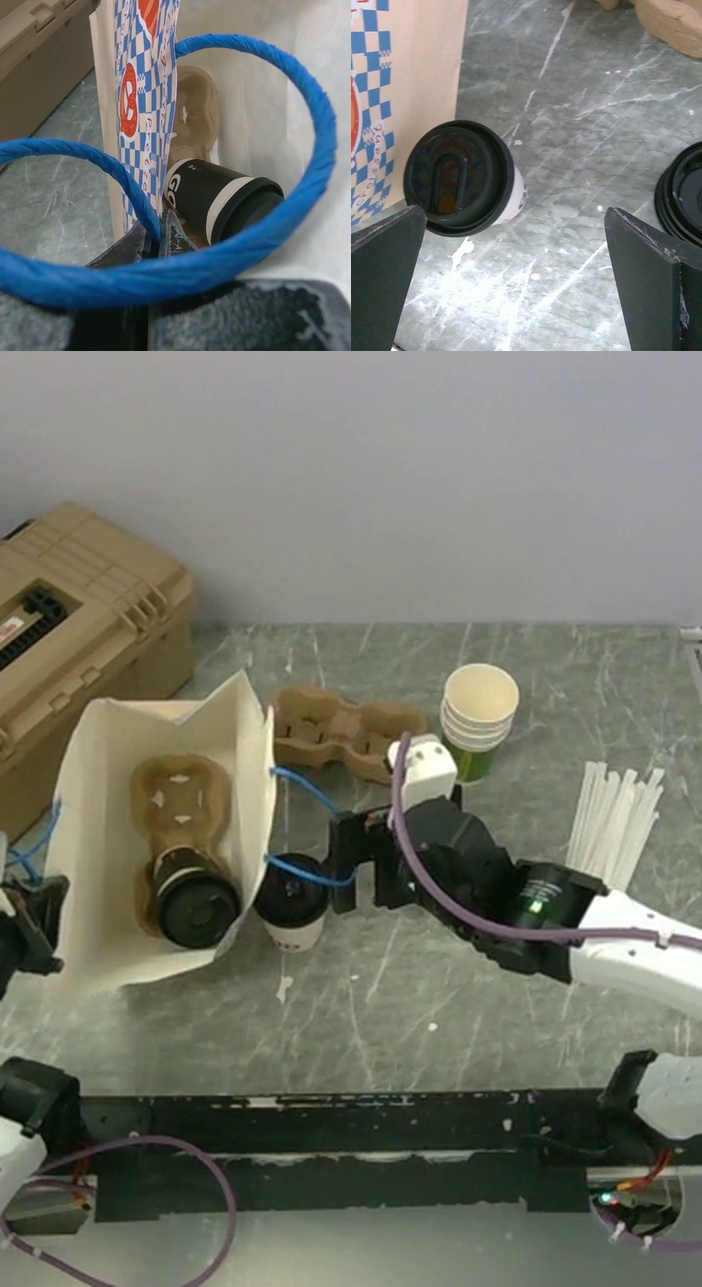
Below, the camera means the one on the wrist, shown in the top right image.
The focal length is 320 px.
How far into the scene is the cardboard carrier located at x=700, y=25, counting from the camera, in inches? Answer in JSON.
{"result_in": 9.9}
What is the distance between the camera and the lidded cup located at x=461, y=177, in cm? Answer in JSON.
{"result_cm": 22.4}
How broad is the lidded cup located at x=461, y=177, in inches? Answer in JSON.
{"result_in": 3.3}
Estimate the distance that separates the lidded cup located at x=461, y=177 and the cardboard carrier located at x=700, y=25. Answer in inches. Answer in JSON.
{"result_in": 8.8}
